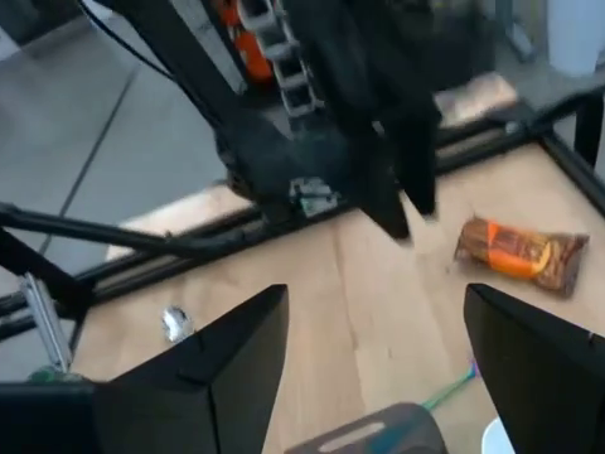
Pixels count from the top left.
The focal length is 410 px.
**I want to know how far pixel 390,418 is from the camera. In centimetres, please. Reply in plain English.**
Measured from the camera, pixel 390,418 is 30.8 centimetres away.

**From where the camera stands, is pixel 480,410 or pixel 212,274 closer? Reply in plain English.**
Looking at pixel 480,410 and pixel 212,274, the camera sits closer to pixel 480,410.

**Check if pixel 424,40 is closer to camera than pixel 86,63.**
yes

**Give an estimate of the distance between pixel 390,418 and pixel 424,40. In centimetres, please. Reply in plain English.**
The real-world distance between pixel 390,418 and pixel 424,40 is approximately 26.5 centimetres.

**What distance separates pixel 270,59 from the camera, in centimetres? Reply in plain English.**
The photo places pixel 270,59 at a depth of 209.1 centimetres.

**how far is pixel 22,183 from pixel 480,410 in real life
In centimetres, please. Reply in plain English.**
Measured point to point, pixel 480,410 and pixel 22,183 are 384.1 centimetres apart.

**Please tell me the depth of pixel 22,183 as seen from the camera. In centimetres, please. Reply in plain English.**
Measured from the camera, pixel 22,183 is 334.9 centimetres away.

